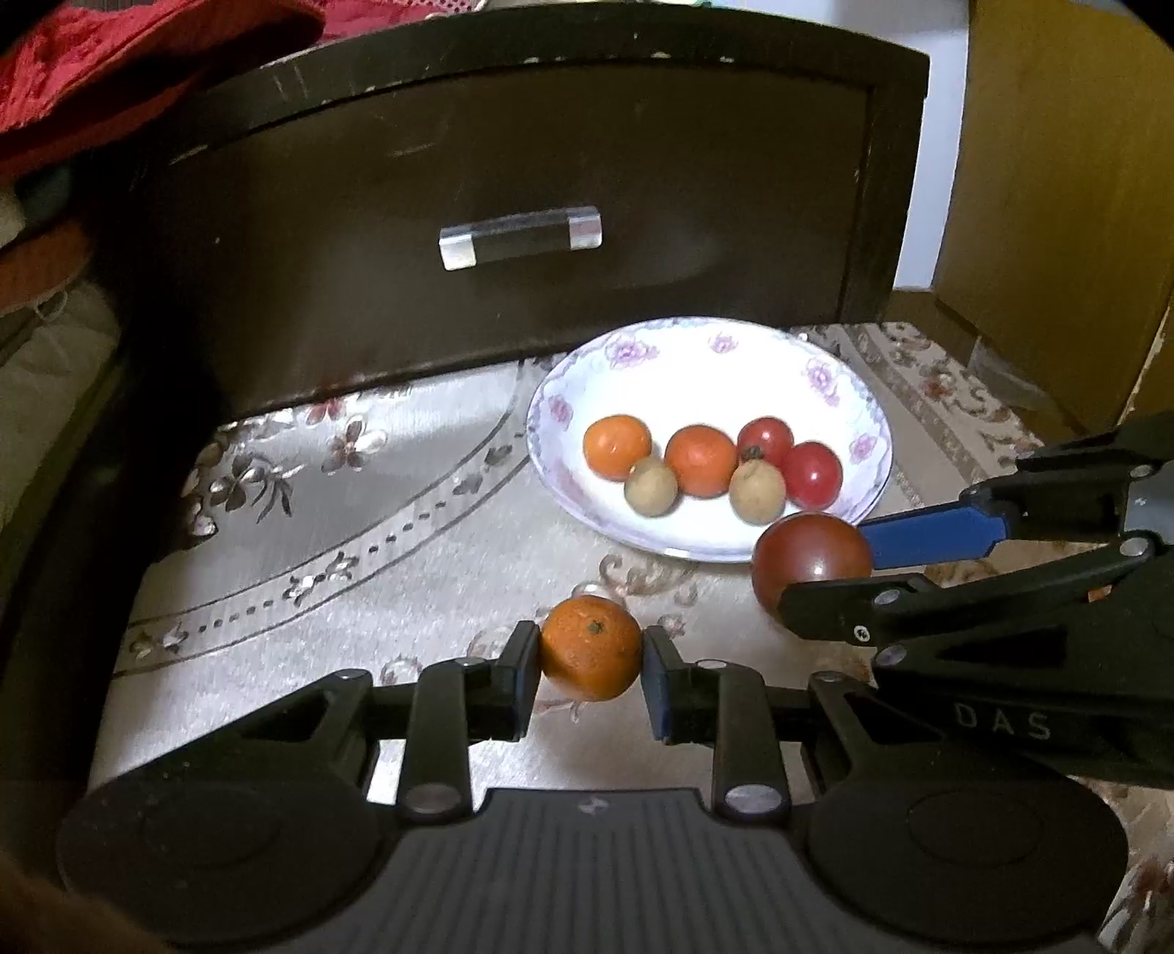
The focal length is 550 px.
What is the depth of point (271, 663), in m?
0.211
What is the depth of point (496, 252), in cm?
27.6
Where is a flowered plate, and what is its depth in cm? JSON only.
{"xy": [674, 372], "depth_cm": 31.8}
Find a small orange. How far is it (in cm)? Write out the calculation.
Position in the image: (703, 459)
Edges: (686, 493), (713, 427)
Apparent size = sqrt((713 - 686)^2 + (493 - 427)^2) = 71 px
True size: about 3.3 cm
Distance = focal length * true size / apparent size = 550 * 3.3 / 71 = 25.6 cm
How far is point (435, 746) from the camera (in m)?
0.072
